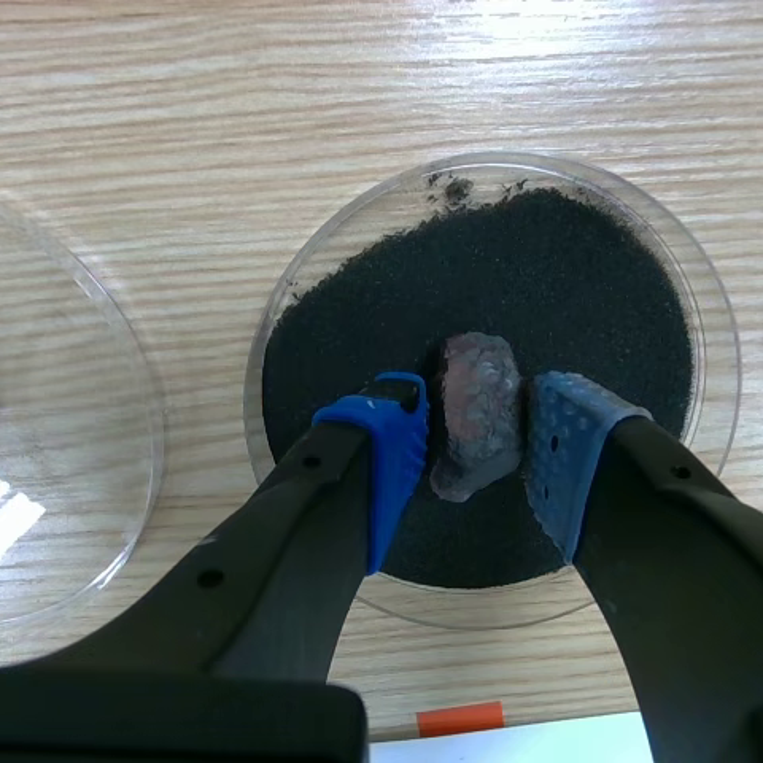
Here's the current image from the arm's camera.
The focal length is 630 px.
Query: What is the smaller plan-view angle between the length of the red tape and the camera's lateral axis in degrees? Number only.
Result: 4
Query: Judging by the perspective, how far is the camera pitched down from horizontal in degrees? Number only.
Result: 75
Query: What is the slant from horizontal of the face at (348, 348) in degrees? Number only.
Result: 3
